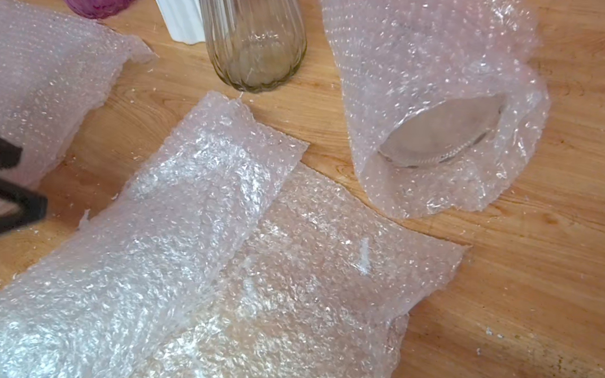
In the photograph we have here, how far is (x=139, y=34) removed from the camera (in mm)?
484

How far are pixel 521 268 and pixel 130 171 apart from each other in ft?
1.112

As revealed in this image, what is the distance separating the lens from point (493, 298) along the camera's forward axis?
0.266 metres

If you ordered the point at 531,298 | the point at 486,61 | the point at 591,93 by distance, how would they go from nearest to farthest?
the point at 486,61 → the point at 531,298 → the point at 591,93

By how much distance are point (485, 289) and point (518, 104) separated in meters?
0.116

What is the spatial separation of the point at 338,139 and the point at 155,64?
24.9 cm

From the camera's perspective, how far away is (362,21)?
30.2 cm

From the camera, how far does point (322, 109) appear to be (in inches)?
14.94

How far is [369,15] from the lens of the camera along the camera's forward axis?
29.9 cm

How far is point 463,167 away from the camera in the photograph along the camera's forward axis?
0.315 m

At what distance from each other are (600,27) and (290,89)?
30.1 centimetres

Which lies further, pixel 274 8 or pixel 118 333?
pixel 274 8

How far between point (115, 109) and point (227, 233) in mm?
215

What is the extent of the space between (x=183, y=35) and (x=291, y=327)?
0.349 metres

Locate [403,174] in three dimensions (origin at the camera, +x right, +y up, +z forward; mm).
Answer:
(80, 11, 320)

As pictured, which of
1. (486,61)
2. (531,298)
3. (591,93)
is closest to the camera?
(486,61)

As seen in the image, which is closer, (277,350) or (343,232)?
(277,350)

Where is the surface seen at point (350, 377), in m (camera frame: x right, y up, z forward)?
(0.030, -0.114, 0.244)

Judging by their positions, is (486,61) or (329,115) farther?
(329,115)

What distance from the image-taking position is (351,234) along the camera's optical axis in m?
0.300

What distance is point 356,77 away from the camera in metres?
0.285

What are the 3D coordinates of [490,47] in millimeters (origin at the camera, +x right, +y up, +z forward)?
(111, 79, 242)

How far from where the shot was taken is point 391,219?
30.4 centimetres
